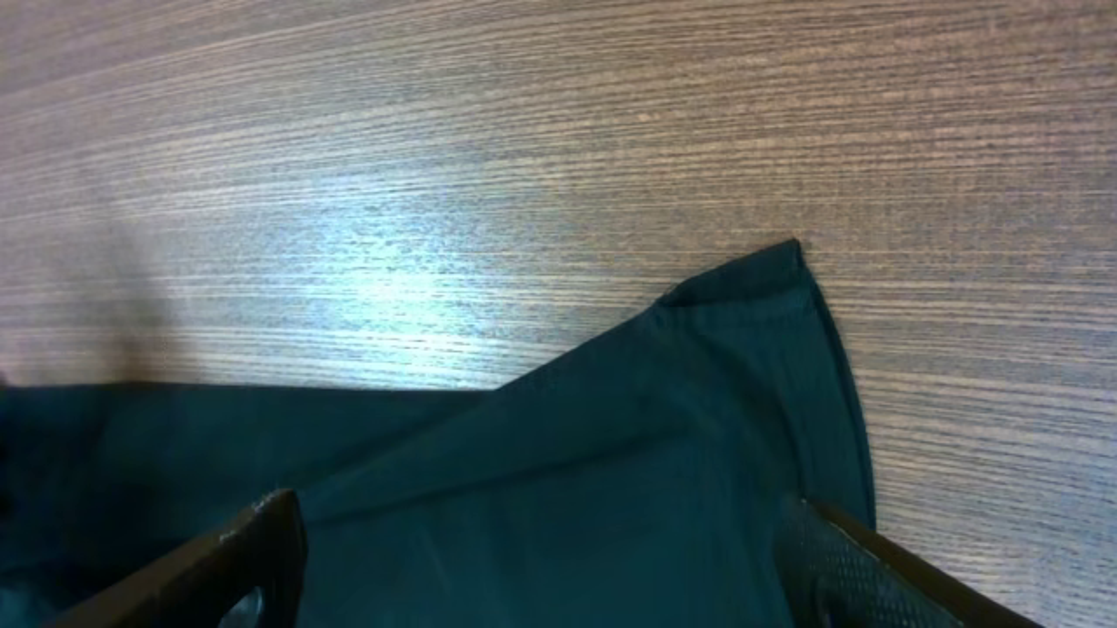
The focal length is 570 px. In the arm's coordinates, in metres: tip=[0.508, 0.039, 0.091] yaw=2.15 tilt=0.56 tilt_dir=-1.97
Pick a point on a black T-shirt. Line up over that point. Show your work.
Black T-shirt: at (576, 471)
Spot straight below the gripper: (650, 426)
Error right in the picture ~ -0.026 m
Error up in the picture ~ -0.018 m
Picture right, in the arm's axes = (cos(yaw), sin(yaw)) = (cos(2.15), sin(2.15)) = (-0.547, 0.837)
Picture up, in the arm's axes = (-sin(yaw), cos(yaw)) = (-0.837, -0.547)
Move = error right * picture right + error up * picture up = -0.026 * (-0.547, 0.837) + (-0.018) * (-0.837, -0.547) = (0.029, -0.012) m
Goal = tip + move = (0.508, 0.039) + (0.029, -0.012) = (0.537, 0.027) m
Length of the move = sqrt(0.029**2 + (-0.012)**2) = 0.031 m
Lined up to begin with (within 0.02 m)? 0.031 >= 0.02, so no
